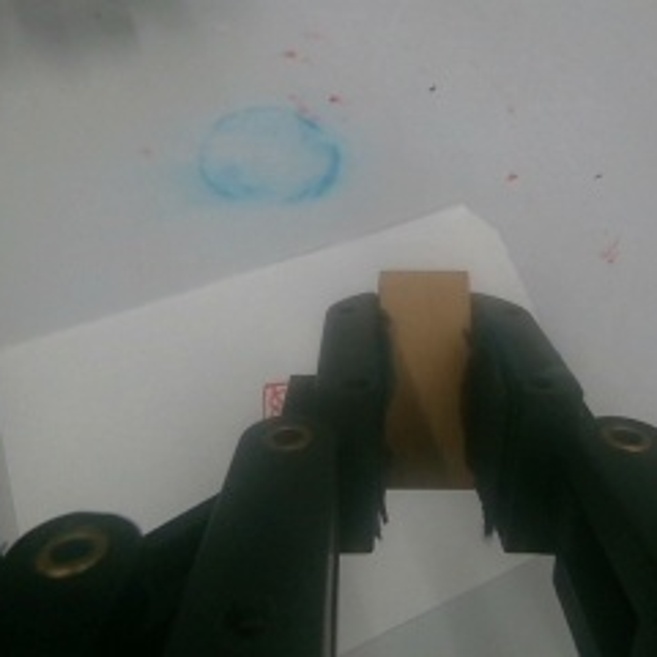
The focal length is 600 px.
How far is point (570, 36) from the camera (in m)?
0.250
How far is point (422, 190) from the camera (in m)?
0.205
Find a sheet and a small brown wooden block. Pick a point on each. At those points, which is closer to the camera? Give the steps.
Sheet: at (124, 411), depth ≈ 16.1 cm
Small brown wooden block: at (425, 359), depth ≈ 10.2 cm
Comparison: 10.2 < 16.1
Answer: small brown wooden block
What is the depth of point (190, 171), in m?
0.201
